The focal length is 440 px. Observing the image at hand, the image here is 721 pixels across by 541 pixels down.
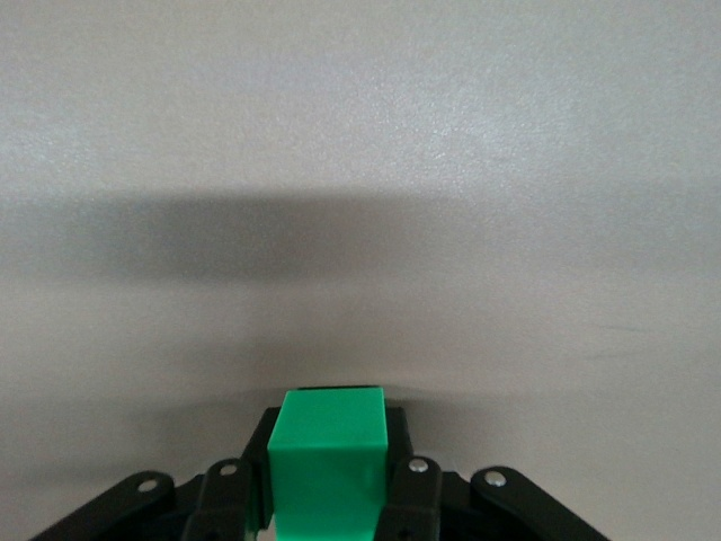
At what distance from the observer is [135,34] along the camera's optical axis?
134 millimetres

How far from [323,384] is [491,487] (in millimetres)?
71

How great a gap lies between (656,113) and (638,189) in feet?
0.080

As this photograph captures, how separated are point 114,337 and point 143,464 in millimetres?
52

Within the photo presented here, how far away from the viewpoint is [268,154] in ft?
0.463

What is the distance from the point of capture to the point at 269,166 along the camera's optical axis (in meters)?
0.142

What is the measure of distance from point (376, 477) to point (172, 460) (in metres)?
0.086

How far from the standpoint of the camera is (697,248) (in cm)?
14.7

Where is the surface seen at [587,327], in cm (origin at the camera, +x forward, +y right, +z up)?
(15.3, 7.9, -2.0)

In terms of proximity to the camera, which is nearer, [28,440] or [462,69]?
[462,69]

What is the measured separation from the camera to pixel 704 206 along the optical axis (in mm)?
144

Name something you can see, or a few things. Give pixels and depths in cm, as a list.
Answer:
- green cube [328, 467]: 12.7 cm

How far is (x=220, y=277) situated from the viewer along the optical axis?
0.492 ft

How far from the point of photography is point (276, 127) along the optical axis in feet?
0.458

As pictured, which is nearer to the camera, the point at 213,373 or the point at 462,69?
the point at 462,69

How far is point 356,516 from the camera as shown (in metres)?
0.130

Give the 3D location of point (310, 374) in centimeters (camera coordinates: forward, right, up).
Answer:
(15.8, -1.9, -3.7)
